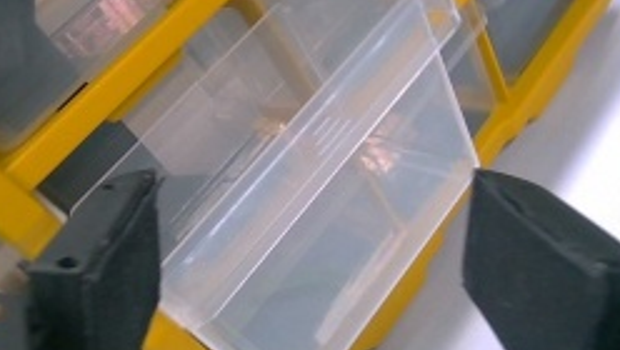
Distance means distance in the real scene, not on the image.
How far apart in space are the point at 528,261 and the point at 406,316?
0.25 metres

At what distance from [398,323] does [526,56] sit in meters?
0.20

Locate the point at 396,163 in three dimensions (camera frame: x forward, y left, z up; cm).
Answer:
(18.1, -2.8, 0.4)

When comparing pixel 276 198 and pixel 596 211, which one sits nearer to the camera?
pixel 276 198

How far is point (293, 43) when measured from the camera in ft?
0.73

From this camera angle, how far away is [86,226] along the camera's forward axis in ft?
0.26

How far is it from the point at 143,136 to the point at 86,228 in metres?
0.13

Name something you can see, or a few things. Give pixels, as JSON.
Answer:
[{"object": "drawer", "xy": [328, 188]}]

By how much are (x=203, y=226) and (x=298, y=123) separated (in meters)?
0.04

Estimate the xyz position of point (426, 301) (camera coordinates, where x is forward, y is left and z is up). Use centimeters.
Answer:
(32.2, -6.7, -7.4)

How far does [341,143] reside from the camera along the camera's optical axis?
0.14 metres

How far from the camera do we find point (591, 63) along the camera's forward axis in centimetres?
39.3

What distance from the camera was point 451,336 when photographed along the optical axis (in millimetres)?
300

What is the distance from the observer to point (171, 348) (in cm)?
22.2

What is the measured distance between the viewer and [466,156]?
20.3cm

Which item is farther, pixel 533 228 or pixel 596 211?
pixel 596 211

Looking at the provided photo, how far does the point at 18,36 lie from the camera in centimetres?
17.5

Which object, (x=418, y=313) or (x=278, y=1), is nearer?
(x=278, y=1)
